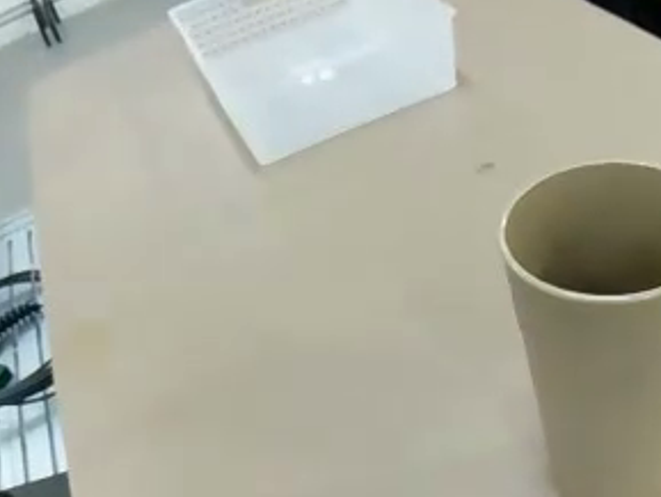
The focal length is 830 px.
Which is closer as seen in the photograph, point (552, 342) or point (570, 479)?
point (552, 342)

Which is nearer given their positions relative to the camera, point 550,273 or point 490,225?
point 550,273

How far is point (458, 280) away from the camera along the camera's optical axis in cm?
53.7

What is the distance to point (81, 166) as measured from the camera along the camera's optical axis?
0.81m

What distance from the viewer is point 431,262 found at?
1.830ft

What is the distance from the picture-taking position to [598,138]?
24.44 inches

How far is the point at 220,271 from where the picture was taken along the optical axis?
0.61m

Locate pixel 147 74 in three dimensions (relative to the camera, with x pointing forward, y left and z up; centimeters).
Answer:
(94.2, 21.3, 20.5)

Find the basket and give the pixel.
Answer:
[312,51]

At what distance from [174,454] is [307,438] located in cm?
8.4

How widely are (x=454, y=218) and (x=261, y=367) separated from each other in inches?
6.93

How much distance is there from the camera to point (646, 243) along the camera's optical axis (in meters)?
0.34

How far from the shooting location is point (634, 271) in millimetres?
351

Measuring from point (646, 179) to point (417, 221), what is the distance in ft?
0.91

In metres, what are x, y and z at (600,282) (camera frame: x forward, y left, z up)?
(0.362, -0.122, -0.014)

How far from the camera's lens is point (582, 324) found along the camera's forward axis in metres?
0.29

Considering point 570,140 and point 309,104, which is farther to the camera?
point 309,104

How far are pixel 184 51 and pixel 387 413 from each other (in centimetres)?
63.8
